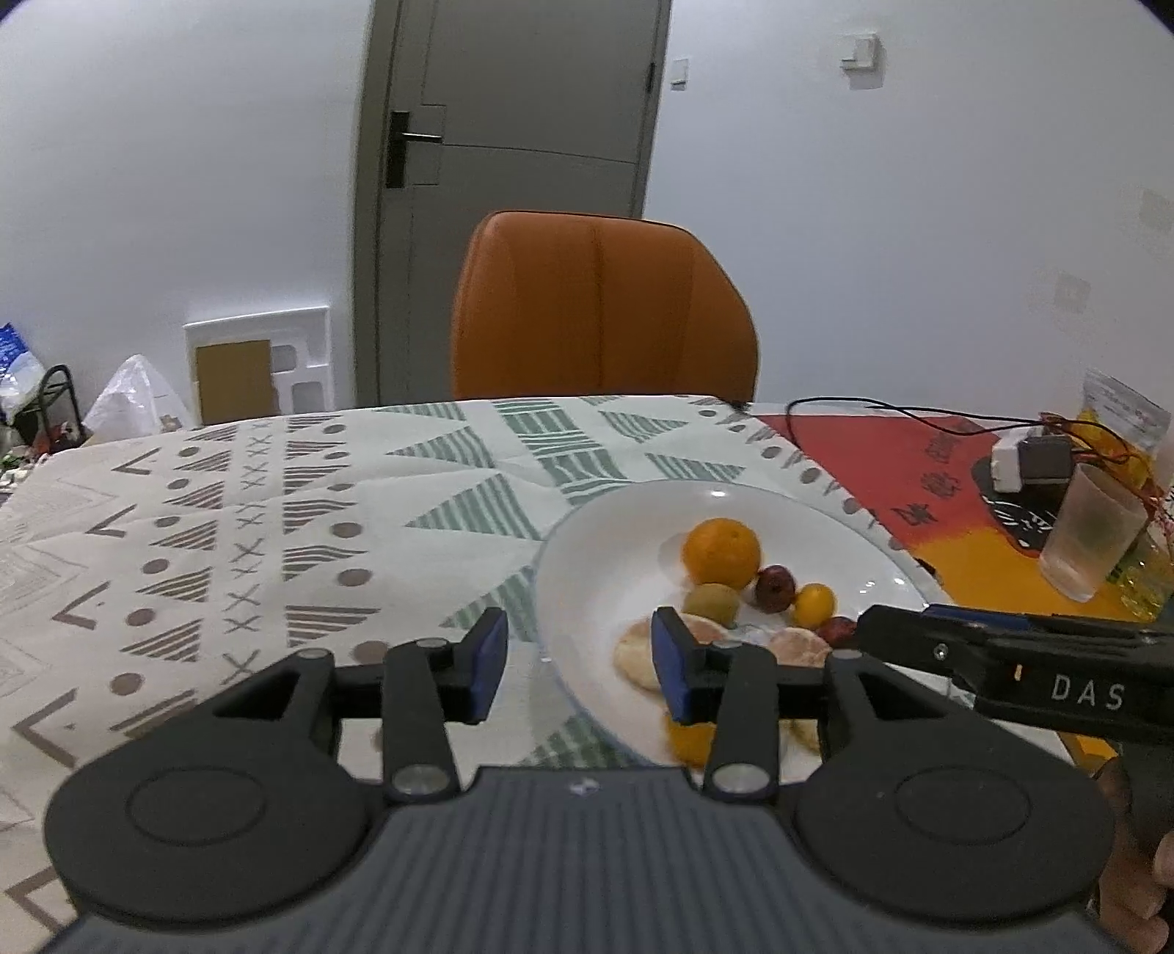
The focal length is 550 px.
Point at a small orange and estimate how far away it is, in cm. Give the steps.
Pixel: (719, 551)
Opposite edges: (682, 547), (761, 558)
Span in pixels = sqrt((761 - 682)^2 + (558 - 547)^2) = 80 px
Physical span: about 4.3 cm
Depth = focal length * physical span / span in pixels = 550 * 4.3 / 80 = 29.6 cm
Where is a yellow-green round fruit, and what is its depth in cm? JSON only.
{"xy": [715, 601], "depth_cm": 25.7}
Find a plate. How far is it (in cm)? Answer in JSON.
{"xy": [609, 564], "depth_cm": 28.3}
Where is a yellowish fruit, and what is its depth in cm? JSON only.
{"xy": [813, 607], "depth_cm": 26.5}
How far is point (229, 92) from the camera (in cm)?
96.0
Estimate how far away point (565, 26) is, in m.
1.190
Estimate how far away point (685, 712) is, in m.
0.098
